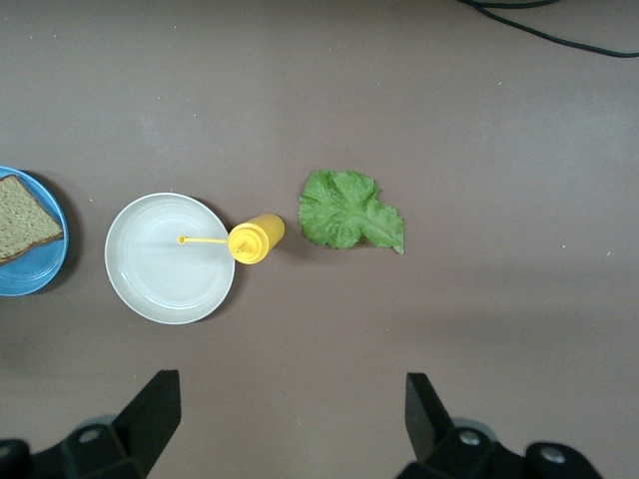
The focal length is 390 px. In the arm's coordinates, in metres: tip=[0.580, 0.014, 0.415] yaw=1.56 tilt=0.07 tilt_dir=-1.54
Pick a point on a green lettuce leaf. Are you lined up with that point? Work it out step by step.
Green lettuce leaf: pixel (340, 209)
Going straight down, the gripper lands at: (330, 247)
Error right in the picture ≈ 0.015 m
Error up in the picture ≈ 0.058 m
Picture right, in the arm's axes = (cos(yaw), sin(yaw)) = (cos(1.56), sin(1.56)) = (0.011, 1.000)
Picture up, in the arm's axes = (-sin(yaw), cos(yaw)) = (-1.000, 0.011)
Move = error right × picture right + error up × picture up = 0.015 × (0.011, 1.000) + 0.058 × (-1.000, 0.011) = (-0.058, 0.016) m
Goal = tip + move = (0.580, 0.014) + (-0.058, 0.016) = (0.522, 0.030) m
Distance to move = √((-0.058)² + 0.016²) = 0.060 m
Lined up (within 0.02 m)? 0.060 ≥ 0.02, so no
